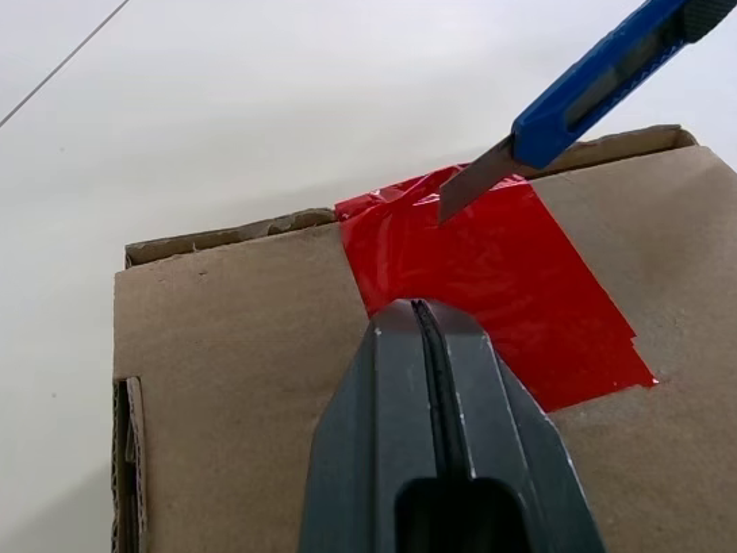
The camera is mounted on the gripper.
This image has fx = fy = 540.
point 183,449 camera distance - 9.1cm
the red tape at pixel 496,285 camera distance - 10.9cm
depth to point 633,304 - 10.7cm
